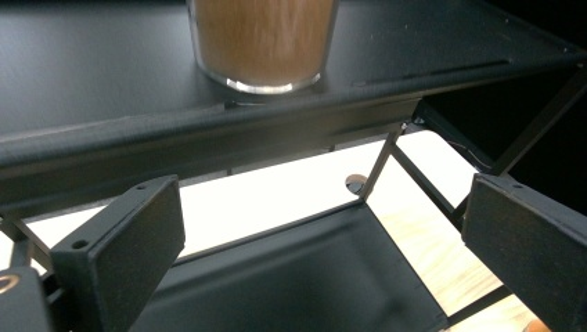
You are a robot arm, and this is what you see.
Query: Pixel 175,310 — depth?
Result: 13.5 inches.
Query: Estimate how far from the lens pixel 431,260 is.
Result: 17.3 inches.
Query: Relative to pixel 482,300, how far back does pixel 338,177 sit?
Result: 5.7 inches.
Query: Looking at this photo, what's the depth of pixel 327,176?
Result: 20.5 inches.
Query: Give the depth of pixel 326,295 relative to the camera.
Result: 14.8 inches.
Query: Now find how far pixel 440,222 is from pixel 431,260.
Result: 3.2 inches.
